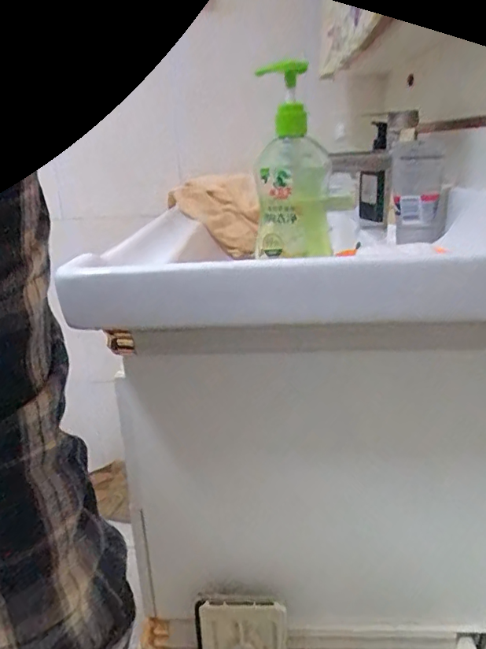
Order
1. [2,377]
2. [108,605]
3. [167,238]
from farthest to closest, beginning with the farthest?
[167,238] > [108,605] > [2,377]

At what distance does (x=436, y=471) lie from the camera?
584 mm

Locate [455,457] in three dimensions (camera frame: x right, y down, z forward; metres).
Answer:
(0.246, 0.153, 0.570)

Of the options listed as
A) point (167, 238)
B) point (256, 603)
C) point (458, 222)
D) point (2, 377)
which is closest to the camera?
point (2, 377)

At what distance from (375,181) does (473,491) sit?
517 millimetres

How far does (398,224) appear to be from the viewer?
0.657 metres

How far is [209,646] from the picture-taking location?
60.7cm

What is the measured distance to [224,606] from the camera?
1.939ft

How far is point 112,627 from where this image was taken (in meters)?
0.288

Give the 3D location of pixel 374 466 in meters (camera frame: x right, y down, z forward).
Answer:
(0.161, 0.174, 0.603)

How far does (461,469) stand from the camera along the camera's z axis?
1.867 ft

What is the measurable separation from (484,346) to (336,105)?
680mm

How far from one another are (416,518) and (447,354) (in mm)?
215

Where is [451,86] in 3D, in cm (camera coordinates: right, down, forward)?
(33.6, -38.3, 79.2)

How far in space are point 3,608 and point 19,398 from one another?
10.2 centimetres

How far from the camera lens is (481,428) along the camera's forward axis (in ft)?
1.788

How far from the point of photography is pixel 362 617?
2.066ft

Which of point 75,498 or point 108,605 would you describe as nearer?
point 75,498

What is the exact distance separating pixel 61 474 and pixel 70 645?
92 mm

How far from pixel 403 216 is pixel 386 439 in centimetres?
28.6

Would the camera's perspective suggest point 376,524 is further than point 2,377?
Yes

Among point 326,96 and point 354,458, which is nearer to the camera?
point 354,458

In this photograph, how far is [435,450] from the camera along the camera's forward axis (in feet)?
1.901
